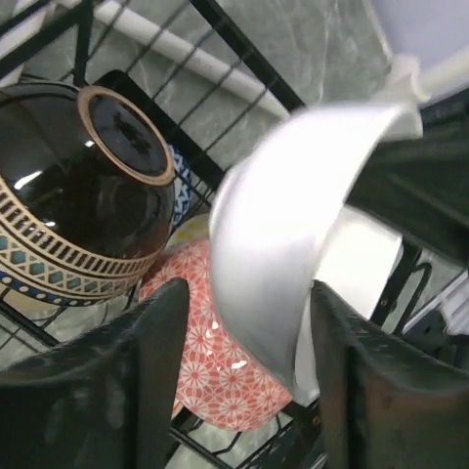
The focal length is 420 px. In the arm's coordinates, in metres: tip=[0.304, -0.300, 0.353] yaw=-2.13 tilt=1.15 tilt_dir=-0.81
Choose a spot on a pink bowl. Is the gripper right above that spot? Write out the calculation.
Pink bowl: at (229, 391)
Going straight down, the gripper lands at: (249, 286)
Offset right in the picture ≈ 0.021 m (measured parallel to the ground, though from here the point appears left of the landing spot)
Offset up in the picture ≈ -0.045 m
Picture right, in the arm's axes = (cos(yaw), sin(yaw)) = (cos(-2.13), sin(-2.13)) = (-0.531, -0.848)
Picture up, in the arm's axes = (-sin(yaw), cos(yaw)) = (0.848, -0.531)
Move = offset right × picture right + offset up × picture up = 0.021 × (-0.531, -0.848) + (-0.045) × (0.848, -0.531) = (-0.049, 0.006) m
Target = tip + move = (0.304, -0.300) + (-0.049, 0.006) = (0.255, -0.294) m
Distance to move = √((-0.049)² + 0.006²) = 0.049 m
Lined up (within 0.02 m)? 0.049 ≥ 0.02, so no
